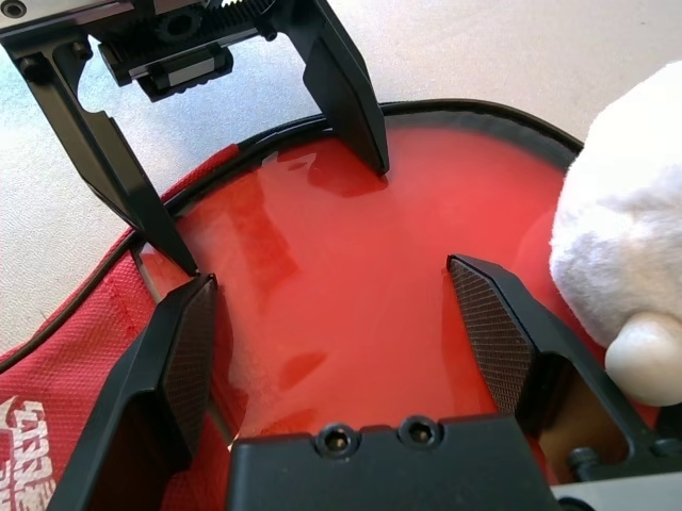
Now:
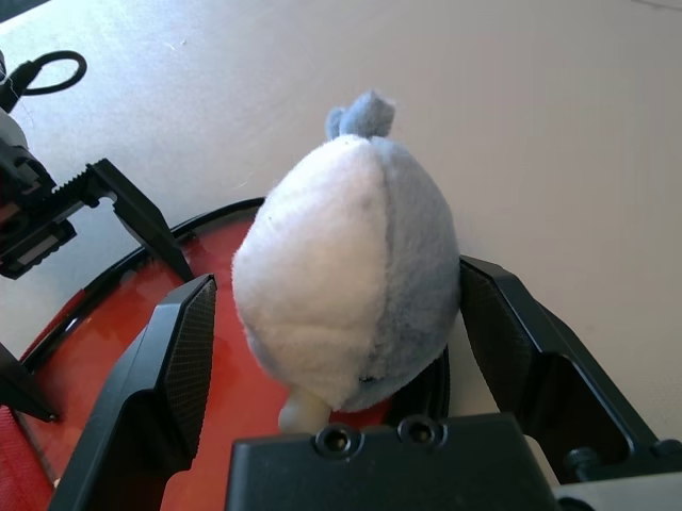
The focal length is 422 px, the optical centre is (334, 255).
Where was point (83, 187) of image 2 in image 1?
[267, 5]
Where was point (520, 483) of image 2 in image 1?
on the gripper
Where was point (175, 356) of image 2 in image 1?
on the gripper
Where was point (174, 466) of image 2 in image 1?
on the gripper
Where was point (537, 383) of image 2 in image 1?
on the gripper
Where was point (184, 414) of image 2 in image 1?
on the gripper
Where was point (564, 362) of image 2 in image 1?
on the gripper
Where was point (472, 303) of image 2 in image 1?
on the gripper
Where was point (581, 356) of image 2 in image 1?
on the gripper
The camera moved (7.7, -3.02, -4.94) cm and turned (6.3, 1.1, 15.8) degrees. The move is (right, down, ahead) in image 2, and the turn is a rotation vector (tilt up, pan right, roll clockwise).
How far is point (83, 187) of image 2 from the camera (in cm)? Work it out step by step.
Same point in image 1: (267, 5)
Lens distortion: small
Without the rotation = (267, 5) rotated by (-6.3, -1.1, -15.8) degrees = (206, 89)
Parallax in x = 206 − 83 = 123 px
Pixels from centre = 206 − 334 = -128 px
Depth = (focal length × move right − pixels from centre × move ahead) ÷ parallax = (422 × 7.7 − (-128) × (-4.94)) ÷ 123 = (3249.4 − 632.32) ÷ 123 = 2617.08 ÷ 123 = 21.3 cm
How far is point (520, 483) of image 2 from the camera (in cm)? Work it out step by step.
Same point in image 1: it moves with the camera, so can't triangulate
Depth by eye ≈ 5.8 cm
